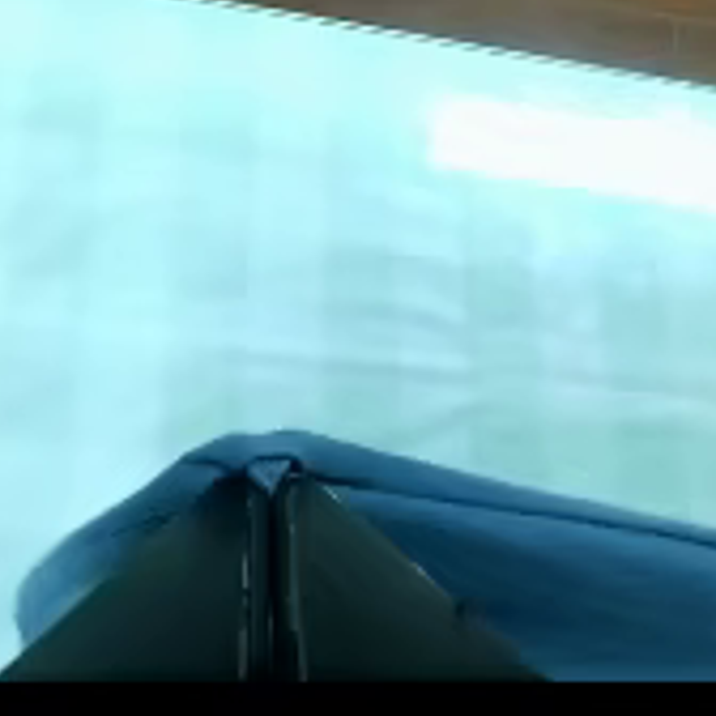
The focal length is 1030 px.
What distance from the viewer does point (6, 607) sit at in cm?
41.3

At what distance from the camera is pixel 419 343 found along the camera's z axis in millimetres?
517

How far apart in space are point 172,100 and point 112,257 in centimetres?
9.7

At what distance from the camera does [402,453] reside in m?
0.494

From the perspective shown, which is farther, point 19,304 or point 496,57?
point 496,57

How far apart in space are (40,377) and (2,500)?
58 millimetres

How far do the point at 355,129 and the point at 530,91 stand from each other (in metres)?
0.114

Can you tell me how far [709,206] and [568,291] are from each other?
0.115 m

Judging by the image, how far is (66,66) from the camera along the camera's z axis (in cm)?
50.9

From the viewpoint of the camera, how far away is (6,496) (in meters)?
0.428

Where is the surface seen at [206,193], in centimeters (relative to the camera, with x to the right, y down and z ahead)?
(-7.6, -8.2, 50.8)

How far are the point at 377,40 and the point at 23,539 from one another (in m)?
0.333

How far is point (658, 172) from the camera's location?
602 millimetres

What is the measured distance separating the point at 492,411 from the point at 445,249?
0.292 ft

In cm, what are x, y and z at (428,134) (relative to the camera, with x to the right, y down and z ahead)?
(3.8, -12.2, 56.2)

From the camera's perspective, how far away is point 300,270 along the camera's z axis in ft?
1.671

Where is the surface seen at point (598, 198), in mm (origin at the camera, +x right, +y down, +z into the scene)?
(134, -90, 582)

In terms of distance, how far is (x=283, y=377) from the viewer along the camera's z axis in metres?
0.488

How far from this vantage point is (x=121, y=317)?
473mm

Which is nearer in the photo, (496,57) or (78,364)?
(78,364)
